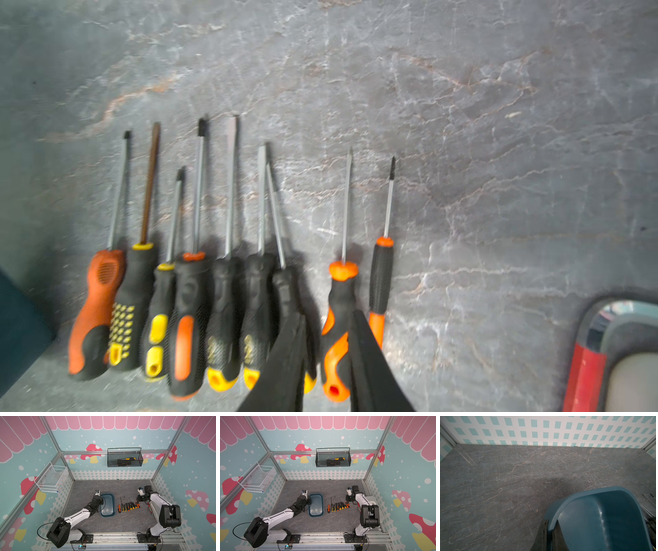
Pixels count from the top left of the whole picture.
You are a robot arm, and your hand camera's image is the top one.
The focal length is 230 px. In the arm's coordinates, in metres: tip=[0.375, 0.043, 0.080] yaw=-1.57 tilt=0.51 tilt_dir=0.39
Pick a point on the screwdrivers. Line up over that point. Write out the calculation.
Screwdrivers: pixel (228, 285)
Spot straight below the gripper: (343, 284)
Error right in the picture ≈ -0.084 m
Error up in the picture ≈ -0.007 m
Picture right, in the arm's axes = (cos(yaw), sin(yaw)) = (cos(-1.57), sin(-1.57)) = (0.001, -1.000)
Picture up, in the arm's axes = (-sin(yaw), cos(yaw)) = (1.000, 0.001)
Move = error right × picture right + error up × picture up = -0.084 × (0.001, -1.000) + (-0.007) × (1.000, 0.001) = (-0.007, 0.084) m
Goal = tip + move = (0.375, 0.043) + (-0.007, 0.084) = (0.368, 0.127) m
Length of the move = √((-0.007)² + 0.084²) = 0.084 m
Lined up to begin with (within 0.02 m)? 0.084 ≥ 0.02, so no
